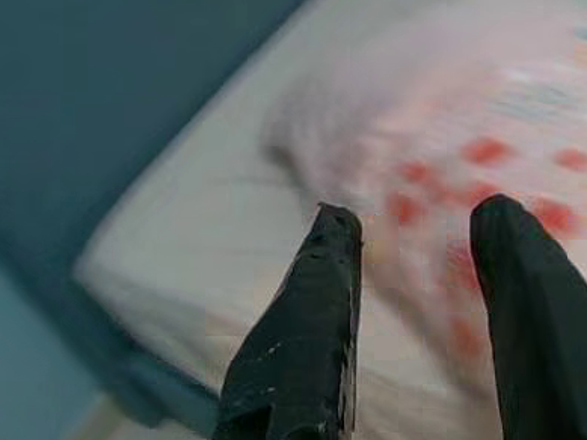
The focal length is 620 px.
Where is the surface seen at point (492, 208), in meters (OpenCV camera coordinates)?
(0.039, -0.002, 0.117)

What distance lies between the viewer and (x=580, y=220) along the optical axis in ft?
1.226

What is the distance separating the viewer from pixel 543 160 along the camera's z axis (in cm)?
41.4

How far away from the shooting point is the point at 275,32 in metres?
1.007

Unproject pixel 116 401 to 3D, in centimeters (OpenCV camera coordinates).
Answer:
(-27.2, 28.1, 101.7)

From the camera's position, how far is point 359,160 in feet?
1.832

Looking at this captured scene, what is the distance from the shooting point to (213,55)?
36.11 inches

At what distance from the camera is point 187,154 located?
2.825 feet

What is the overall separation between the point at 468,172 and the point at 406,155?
72 millimetres

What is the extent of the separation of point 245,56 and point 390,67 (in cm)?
43.0

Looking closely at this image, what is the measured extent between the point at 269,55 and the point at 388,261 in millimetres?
545

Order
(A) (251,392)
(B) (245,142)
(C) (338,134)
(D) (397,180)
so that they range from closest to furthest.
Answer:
(A) (251,392), (D) (397,180), (C) (338,134), (B) (245,142)

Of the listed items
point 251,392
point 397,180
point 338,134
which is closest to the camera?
point 251,392

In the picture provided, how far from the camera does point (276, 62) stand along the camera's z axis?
943mm

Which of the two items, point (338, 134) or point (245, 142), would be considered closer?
point (338, 134)

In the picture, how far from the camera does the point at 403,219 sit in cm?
49.5

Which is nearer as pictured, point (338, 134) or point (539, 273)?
point (539, 273)

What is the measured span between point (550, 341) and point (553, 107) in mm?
425

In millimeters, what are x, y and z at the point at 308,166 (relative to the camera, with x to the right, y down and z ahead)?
(17, -58, 660)

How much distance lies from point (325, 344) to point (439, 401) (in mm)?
471

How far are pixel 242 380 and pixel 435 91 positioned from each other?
0.493 m

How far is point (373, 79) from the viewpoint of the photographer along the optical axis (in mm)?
595

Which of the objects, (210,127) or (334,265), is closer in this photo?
(334,265)
